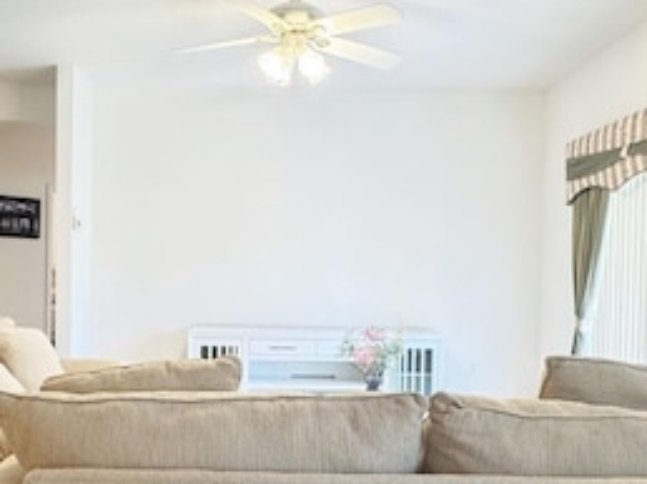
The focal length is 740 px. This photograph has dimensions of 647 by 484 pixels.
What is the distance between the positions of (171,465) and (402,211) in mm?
4353

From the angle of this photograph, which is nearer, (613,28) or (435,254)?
(613,28)

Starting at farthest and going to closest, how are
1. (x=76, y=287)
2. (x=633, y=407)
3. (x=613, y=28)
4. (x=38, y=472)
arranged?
(x=76, y=287), (x=613, y=28), (x=633, y=407), (x=38, y=472)

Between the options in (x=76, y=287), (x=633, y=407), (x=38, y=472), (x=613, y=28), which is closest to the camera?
(x=38, y=472)

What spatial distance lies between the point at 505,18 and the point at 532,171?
189cm

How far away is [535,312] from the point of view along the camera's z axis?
5.72 meters

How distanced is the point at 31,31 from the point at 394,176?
2.76 m

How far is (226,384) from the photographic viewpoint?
6.54 feet

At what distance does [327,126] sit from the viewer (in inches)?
225

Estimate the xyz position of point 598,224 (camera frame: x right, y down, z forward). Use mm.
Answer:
(1685, -96, 4694)

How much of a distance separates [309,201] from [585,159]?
1.97 meters

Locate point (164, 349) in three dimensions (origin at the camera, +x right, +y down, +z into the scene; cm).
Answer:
(-124, 84, 560)

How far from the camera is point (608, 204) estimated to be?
4648 mm

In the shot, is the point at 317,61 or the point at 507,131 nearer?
the point at 317,61

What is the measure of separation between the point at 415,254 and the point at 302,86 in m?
1.52

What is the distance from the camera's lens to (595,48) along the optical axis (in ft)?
15.3

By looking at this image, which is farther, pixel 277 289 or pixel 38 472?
pixel 277 289

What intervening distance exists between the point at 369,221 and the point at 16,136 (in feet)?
11.0

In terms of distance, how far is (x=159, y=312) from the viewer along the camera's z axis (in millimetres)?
5602

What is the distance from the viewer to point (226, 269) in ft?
18.5

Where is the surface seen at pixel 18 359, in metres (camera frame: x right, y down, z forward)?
(-1.29, 0.50, 3.01)

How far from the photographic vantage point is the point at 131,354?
219 inches

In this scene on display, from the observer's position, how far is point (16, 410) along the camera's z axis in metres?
1.51
